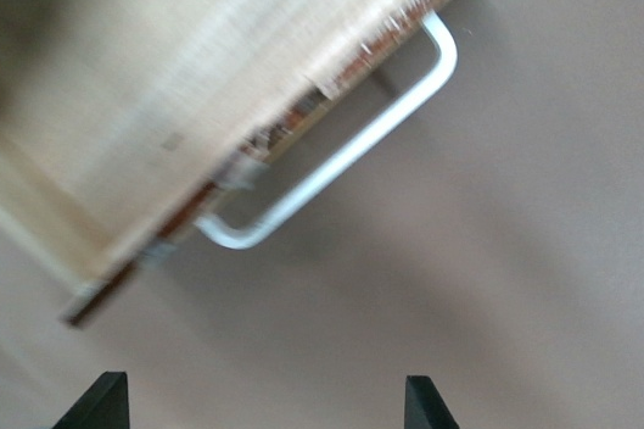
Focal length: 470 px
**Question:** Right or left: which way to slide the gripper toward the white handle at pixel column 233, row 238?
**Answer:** left

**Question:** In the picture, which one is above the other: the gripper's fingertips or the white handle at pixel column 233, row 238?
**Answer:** the white handle at pixel column 233, row 238

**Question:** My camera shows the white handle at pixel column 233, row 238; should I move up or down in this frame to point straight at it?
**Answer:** up

